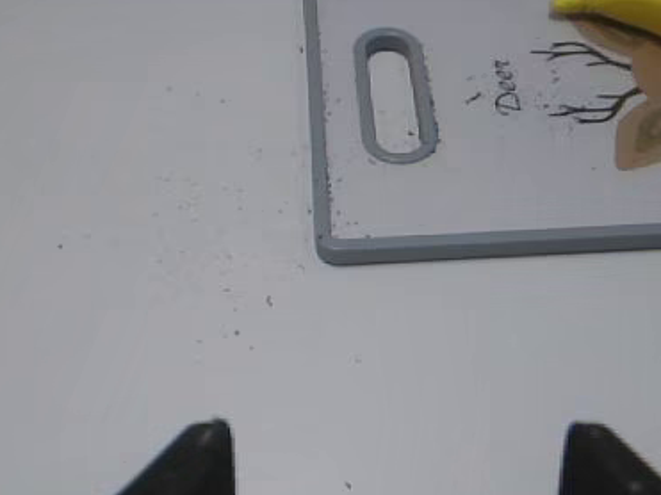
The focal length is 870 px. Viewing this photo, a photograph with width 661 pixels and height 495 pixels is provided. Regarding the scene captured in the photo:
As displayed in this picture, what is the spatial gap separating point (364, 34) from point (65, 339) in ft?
0.82

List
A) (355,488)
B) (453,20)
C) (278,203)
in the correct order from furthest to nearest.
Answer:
1. (453,20)
2. (278,203)
3. (355,488)

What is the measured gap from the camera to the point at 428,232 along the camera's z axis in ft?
1.39

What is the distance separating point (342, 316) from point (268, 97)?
6.22 inches

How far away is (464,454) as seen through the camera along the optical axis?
0.35 m

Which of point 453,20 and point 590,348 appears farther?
point 453,20

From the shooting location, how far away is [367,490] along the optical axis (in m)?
0.35

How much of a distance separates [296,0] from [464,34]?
0.11m

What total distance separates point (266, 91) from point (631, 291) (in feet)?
0.76

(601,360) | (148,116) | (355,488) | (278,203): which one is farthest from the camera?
(148,116)

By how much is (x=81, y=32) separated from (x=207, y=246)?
19.5 cm

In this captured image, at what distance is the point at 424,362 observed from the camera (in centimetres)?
38.3

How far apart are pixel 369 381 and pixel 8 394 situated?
155 mm

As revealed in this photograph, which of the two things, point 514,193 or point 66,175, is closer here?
point 514,193

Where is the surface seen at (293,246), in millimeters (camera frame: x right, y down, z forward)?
(-18, 0, 429)

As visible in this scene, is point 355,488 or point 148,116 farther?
point 148,116

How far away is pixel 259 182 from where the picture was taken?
45.8 centimetres

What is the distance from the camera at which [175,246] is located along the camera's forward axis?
433 mm

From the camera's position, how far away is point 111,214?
1.473 ft

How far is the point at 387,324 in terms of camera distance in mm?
397

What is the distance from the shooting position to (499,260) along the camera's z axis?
1.366 ft

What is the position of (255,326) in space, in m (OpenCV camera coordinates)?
(-0.034, 0.036, 0.401)

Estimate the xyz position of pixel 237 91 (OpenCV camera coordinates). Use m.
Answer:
(-0.052, -0.089, 0.503)
